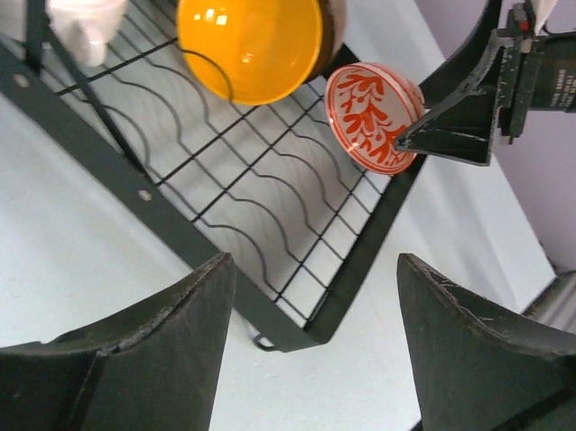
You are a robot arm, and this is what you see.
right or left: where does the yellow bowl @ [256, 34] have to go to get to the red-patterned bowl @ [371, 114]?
right

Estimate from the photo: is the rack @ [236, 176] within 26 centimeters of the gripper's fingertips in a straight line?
Yep

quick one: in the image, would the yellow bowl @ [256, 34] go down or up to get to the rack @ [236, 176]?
down

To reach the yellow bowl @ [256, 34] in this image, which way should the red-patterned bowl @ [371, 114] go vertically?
up

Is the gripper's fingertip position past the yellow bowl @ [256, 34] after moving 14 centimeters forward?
Nope

